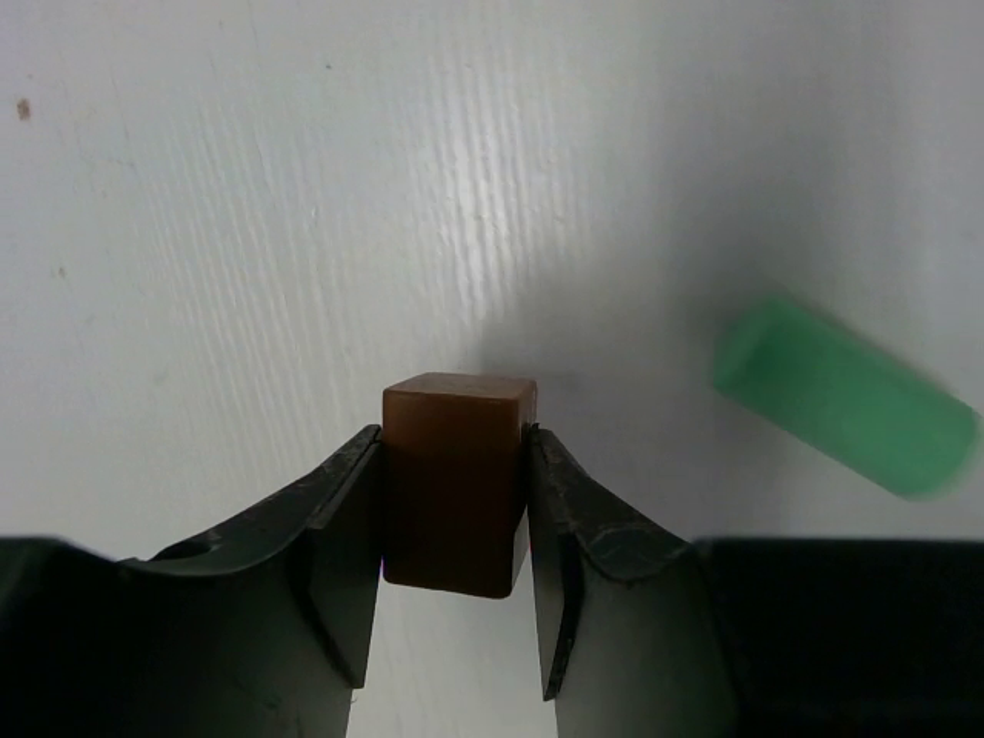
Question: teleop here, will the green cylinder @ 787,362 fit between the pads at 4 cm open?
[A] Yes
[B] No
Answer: [A]

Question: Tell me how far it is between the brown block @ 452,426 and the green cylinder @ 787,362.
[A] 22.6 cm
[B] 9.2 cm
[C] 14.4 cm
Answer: [B]

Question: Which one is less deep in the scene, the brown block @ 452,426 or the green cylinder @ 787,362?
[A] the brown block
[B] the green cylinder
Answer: [A]

